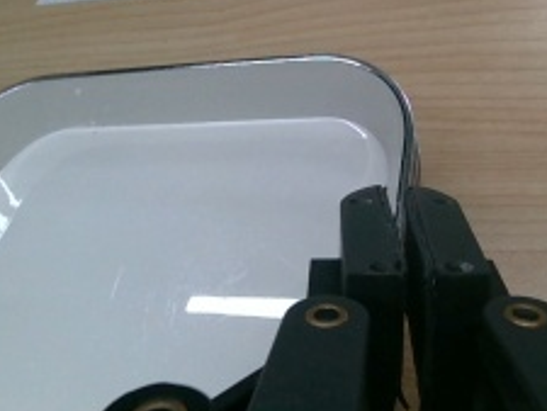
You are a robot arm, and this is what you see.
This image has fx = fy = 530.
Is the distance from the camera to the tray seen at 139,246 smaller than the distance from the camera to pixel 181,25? yes
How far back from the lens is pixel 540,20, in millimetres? ~165mm
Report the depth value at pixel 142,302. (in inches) ~6.2in
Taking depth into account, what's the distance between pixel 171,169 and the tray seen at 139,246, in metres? ~0.029m
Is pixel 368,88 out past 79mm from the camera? yes
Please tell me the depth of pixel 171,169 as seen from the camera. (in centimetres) ~18.4cm
